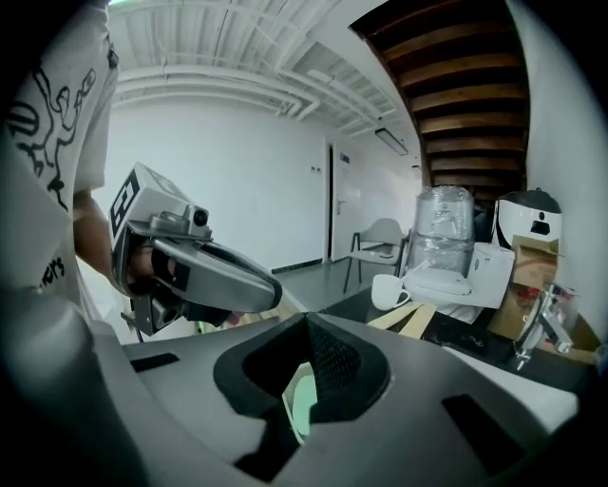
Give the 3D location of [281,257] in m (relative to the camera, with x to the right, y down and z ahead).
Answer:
(-0.326, 0.214, 2.005)

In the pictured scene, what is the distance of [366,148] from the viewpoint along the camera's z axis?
2.526 m

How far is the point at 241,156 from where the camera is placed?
58.05 inches

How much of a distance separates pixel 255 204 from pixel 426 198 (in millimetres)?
1790

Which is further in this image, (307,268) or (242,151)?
(307,268)

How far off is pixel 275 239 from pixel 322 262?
992 millimetres

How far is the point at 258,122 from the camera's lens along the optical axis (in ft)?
4.797

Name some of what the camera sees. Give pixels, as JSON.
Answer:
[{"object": "green dish", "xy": [302, 404]}]

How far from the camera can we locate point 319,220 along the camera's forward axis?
2.251 meters

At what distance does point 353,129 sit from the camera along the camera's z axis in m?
2.094

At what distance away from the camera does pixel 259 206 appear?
5.649 ft

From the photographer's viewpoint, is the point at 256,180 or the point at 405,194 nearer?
the point at 256,180

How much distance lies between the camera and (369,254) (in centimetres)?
129.1

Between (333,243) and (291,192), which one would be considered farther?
(333,243)

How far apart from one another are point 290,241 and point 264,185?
0.838m

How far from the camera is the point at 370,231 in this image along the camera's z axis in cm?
151.5

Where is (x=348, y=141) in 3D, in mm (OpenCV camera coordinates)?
(800, -1858, 2263)

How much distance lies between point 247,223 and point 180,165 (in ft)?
3.336
